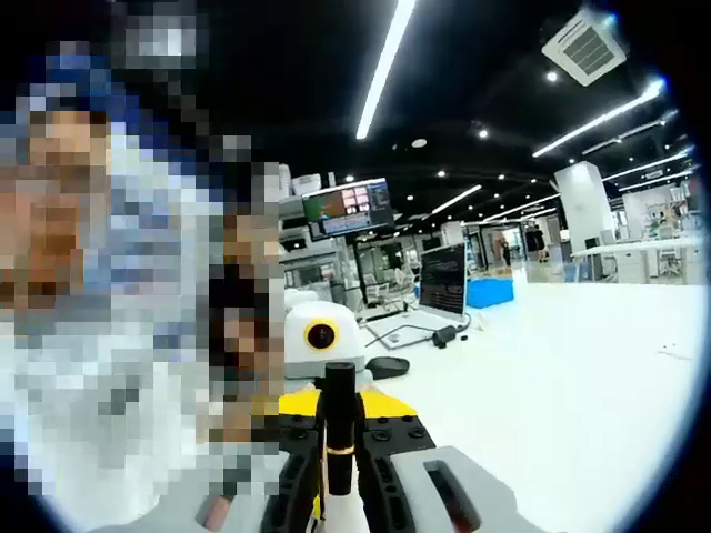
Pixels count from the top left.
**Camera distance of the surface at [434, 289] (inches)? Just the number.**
32.5

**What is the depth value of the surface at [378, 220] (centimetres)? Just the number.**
159.0

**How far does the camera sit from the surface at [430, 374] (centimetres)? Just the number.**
43.3

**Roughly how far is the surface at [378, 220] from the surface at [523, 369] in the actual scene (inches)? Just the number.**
54.9

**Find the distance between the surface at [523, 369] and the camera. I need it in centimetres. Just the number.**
33.1

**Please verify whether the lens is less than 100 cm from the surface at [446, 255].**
Yep.

